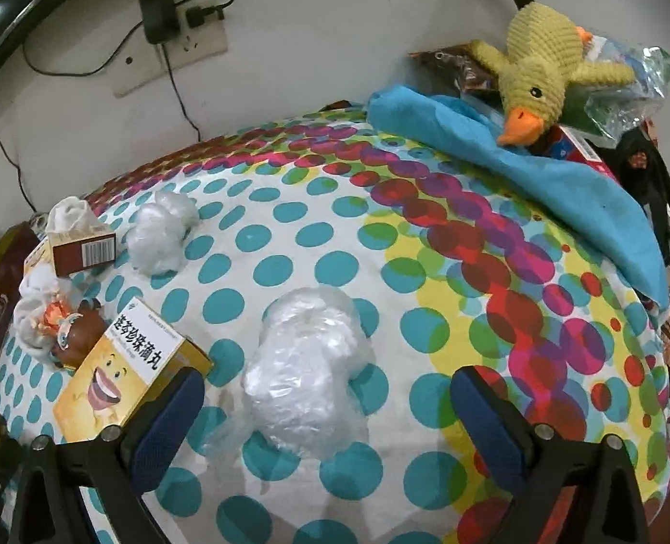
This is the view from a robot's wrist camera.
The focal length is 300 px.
Operator: How distant is the spot at pixel (348, 173) from the yellow medicine box at (130, 371) in centimeters?
Robot: ~20.3 centimetres
Operator: Estimate the real-world distance between the blue cloth at (522, 179) and the spot at pixel (512, 297). Use centimeters.
Robot: ~8.7 centimetres
Operator: Looking at this photo, what's the depth of the yellow medicine box at (130, 371) in centimeters?
Robot: ~10.1 centimetres
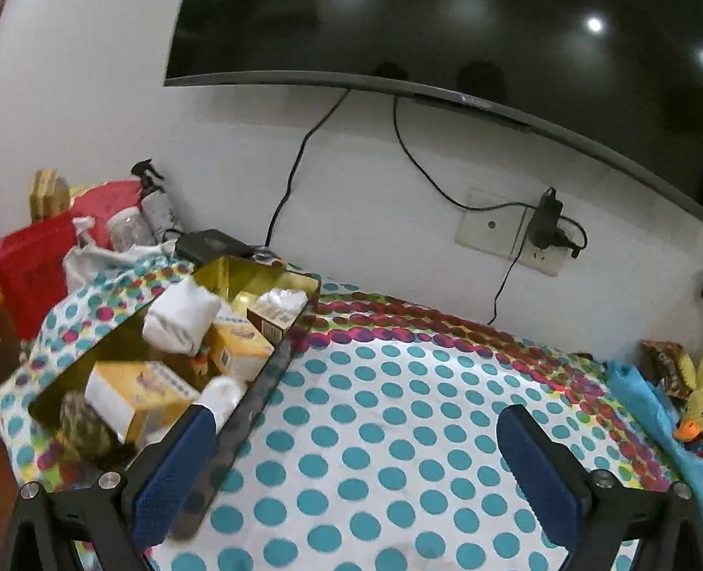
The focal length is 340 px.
Operator: How distant is the spot at pixel (409, 228) from the bare dotted cloth at (385, 431) in centimeters?
Robot: ~31.1 centimetres
Operator: Estimate the real-world distance between the spot at pixel (480, 505) and the spot at pixel (180, 188). Use centimeters.
Robot: ~69.9 centimetres
Operator: Looking at this photo, what's the depth of the bare dotted cloth at (385, 431) in centimeters?
Robot: ~29.1 centimetres
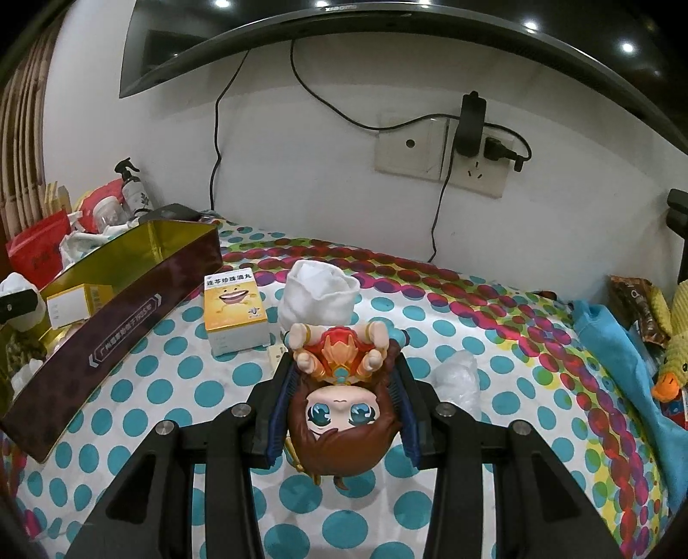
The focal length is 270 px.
Operator: How distant is the dotted cloth at (430, 344) from the tin box at (129, 301) in centimeters?
Robot: ~27.4 centimetres
Operator: Estimate the real-world distance between the spot at pixel (356, 98) and the doll figurine at (340, 404). Use centimeters.
Robot: ~34.8 centimetres
Operator: Looking at this photo, what's the depth of the dotted cloth at (430, 344) in centimeters?
Robot: ~22.6 centimetres
